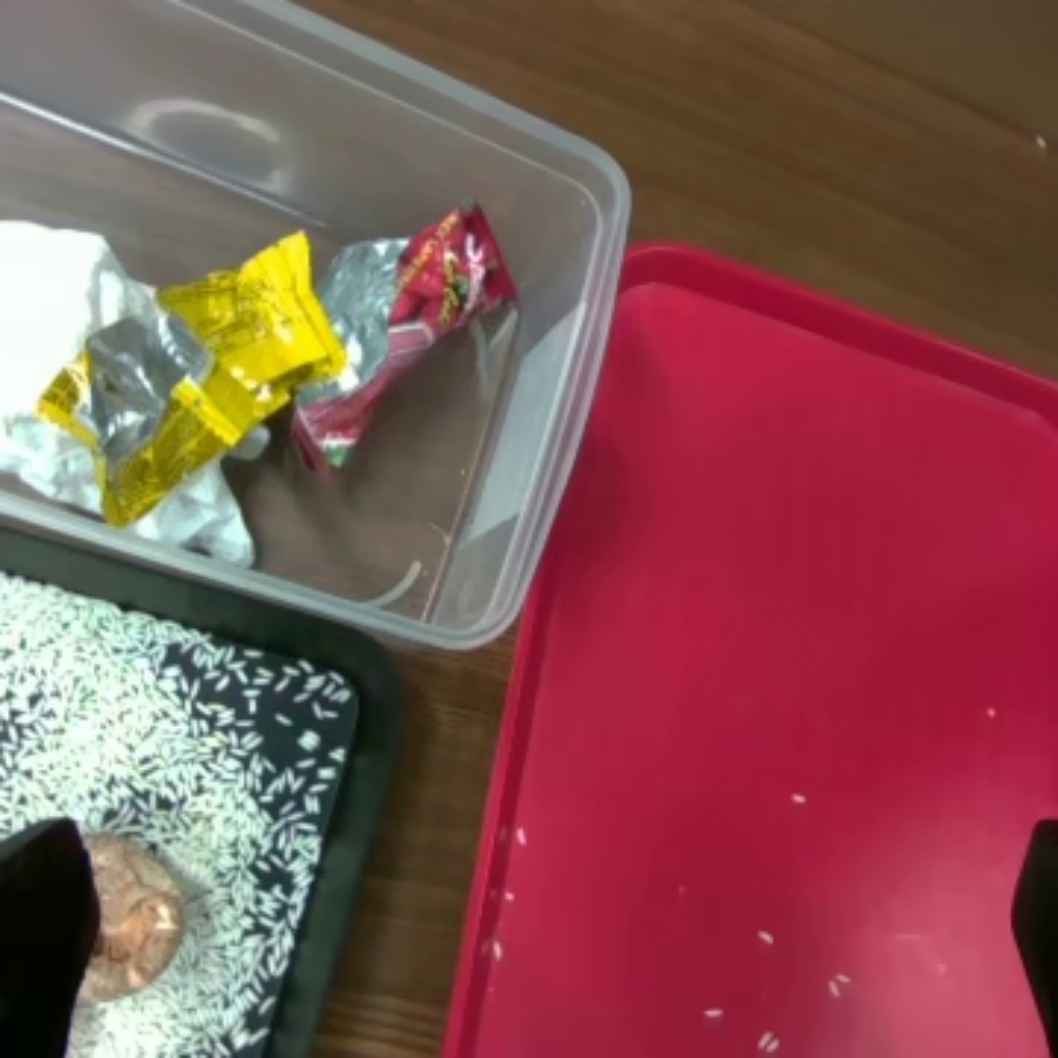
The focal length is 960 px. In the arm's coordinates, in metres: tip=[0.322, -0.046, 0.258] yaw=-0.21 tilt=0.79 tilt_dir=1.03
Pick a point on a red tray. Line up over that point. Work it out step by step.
Red tray: pixel (812, 709)
Where the gripper would land: (323, 821)
Offset right in the image: about 0.206 m
Offset up in the image: about 0.047 m
Image right, in the arm's axes = (cos(yaw), sin(yaw)) = (cos(-0.21), sin(-0.21)) = (0.978, -0.208)
Image up, in the arm's axes = (-sin(yaw), cos(yaw)) = (0.208, 0.978)
Move = offset right * image right + offset up * image up = 0.206 * (0.978, -0.208) + 0.047 * (0.208, 0.978) = (0.211, 0.003) m
Target = tip + move = (0.322, -0.046) + (0.211, 0.003) = (0.533, -0.043) m
Length of the move = sqrt(0.211^2 + 0.003^2) = 0.211 m
Lined up already (within 0.02 m)? 0.211 >= 0.02, so no
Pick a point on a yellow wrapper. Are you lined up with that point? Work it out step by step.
Yellow wrapper: pixel (251, 310)
Where the gripper would land: (323, 821)
Offset right in the image: about -0.041 m
Offset up in the image: about 0.172 m
Image right, in the arm's axes = (cos(yaw), sin(yaw)) = (cos(-0.21), sin(-0.21)) = (0.978, -0.208)
Image up, in the arm's axes = (-sin(yaw), cos(yaw)) = (0.208, 0.978)
Move = offset right * image right + offset up * image up = -0.041 * (0.978, -0.208) + 0.172 * (0.208, 0.978) = (-0.004, 0.177) m
Target = tip + move = (0.322, -0.046) + (-0.004, 0.177) = (0.318, 0.131) m
Length of the move = sqrt((-0.004)^2 + 0.177^2) = 0.177 m
Lined up (within 0.02 m)? 0.177 >= 0.02, so no
